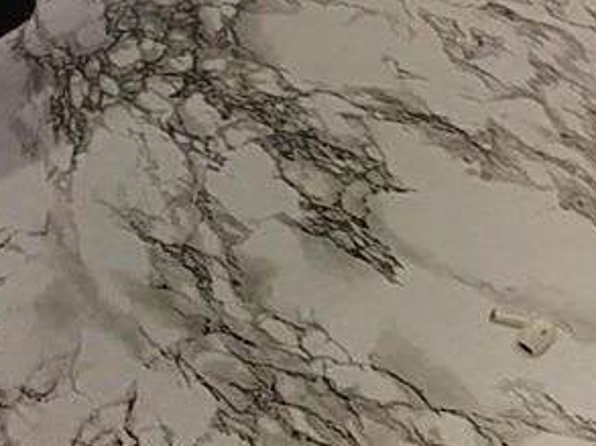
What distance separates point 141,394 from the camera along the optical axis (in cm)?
31.1

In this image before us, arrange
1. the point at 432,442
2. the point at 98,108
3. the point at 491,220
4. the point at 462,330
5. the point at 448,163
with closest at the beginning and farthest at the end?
the point at 432,442 → the point at 462,330 → the point at 491,220 → the point at 448,163 → the point at 98,108

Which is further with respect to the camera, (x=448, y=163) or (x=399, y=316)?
(x=448, y=163)

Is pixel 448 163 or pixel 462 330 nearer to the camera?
pixel 462 330

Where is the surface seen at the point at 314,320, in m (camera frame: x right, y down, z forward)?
(0.008, 0.046, 0.327)

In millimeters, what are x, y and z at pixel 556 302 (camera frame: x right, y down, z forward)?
(123, 39, 319)

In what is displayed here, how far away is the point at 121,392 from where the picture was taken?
31.3 cm

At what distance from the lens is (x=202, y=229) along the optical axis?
14.48 inches

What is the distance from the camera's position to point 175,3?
0.503 meters

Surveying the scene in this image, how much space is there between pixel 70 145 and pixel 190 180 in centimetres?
8.9

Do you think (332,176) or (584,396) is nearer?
(584,396)

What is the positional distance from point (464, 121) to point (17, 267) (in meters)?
0.266

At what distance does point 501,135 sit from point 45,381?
277 mm

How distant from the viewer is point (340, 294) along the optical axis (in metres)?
0.334

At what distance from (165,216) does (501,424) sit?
203 mm

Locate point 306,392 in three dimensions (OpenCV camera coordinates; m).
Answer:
(0.004, 0.075, 0.305)

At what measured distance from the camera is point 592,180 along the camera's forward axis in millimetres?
361

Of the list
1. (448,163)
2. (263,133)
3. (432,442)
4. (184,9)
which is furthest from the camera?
(184,9)

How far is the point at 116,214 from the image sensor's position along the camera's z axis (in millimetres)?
379

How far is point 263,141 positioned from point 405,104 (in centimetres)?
8.7

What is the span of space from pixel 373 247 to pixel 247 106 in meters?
0.130

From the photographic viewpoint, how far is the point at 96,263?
0.359 metres

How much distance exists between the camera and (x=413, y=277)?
0.336 meters
